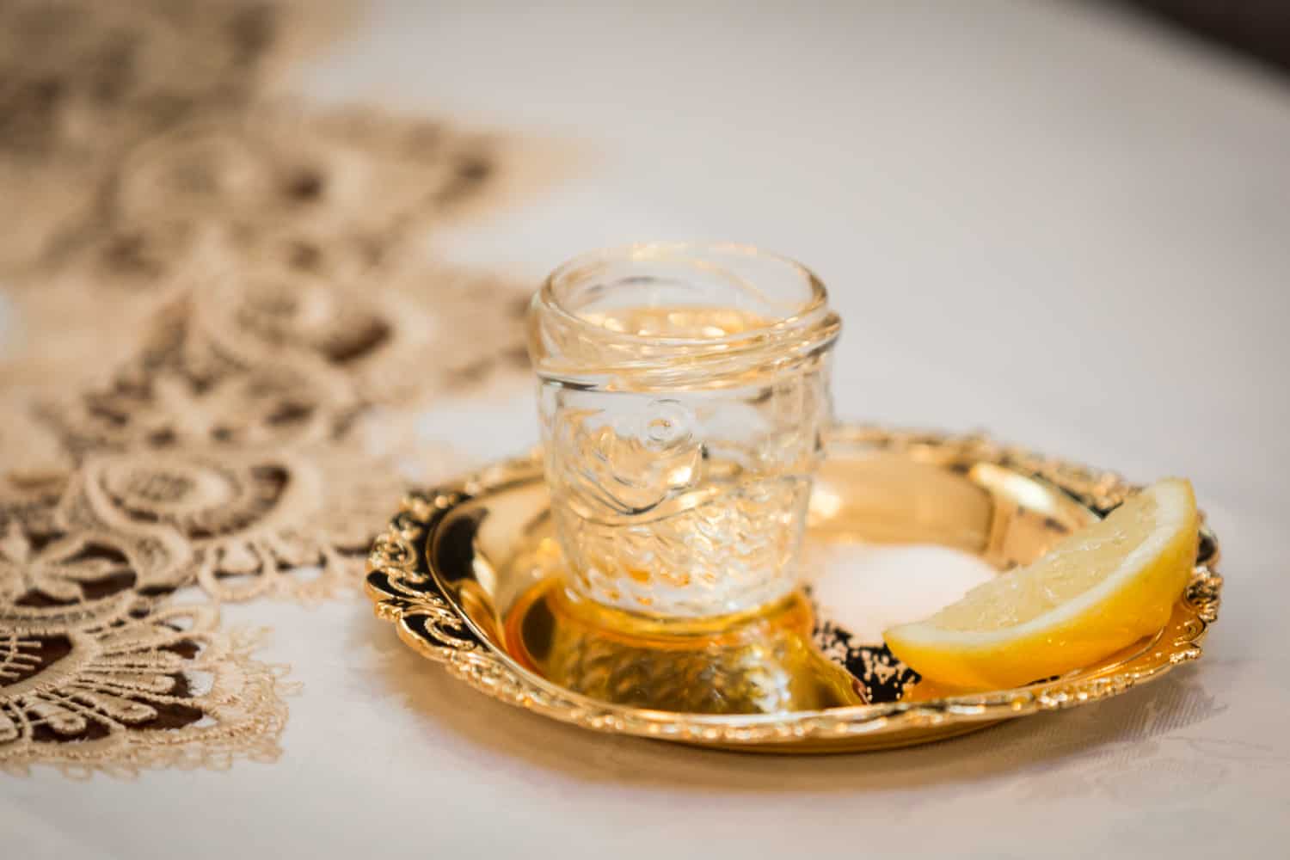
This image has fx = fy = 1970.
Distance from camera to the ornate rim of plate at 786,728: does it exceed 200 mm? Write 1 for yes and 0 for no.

1

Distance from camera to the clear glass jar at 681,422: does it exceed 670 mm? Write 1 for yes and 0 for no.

0

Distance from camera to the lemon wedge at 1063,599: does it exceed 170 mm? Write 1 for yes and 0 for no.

1

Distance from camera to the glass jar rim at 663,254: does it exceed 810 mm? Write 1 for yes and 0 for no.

0

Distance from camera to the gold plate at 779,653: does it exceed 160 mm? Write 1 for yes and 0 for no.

1

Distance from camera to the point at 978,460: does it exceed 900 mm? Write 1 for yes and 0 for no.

0

